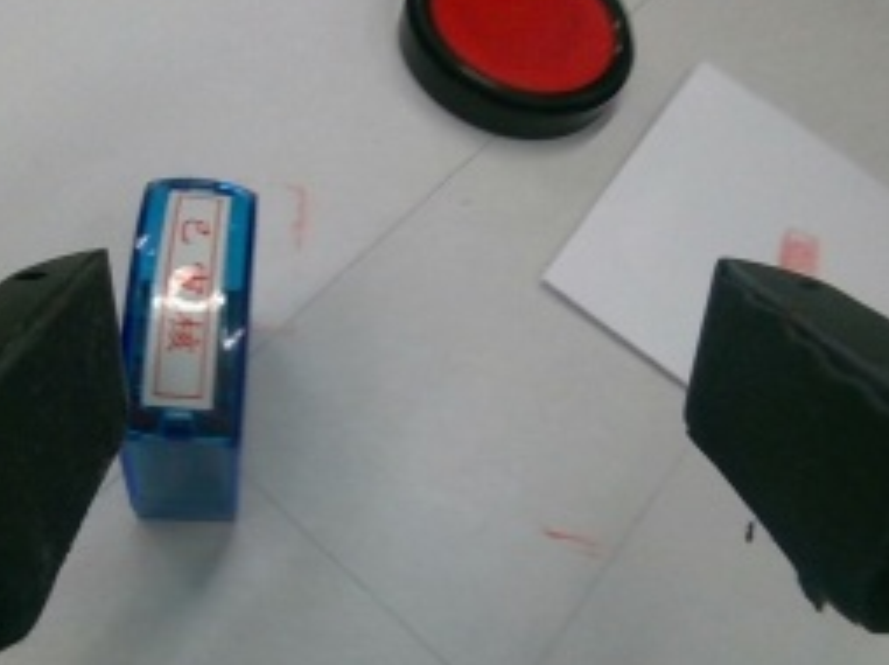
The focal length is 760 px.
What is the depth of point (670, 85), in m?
0.234
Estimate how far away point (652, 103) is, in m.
0.230
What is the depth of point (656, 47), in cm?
23.9
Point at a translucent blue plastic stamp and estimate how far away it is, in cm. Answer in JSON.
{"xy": [183, 334], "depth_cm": 12.3}
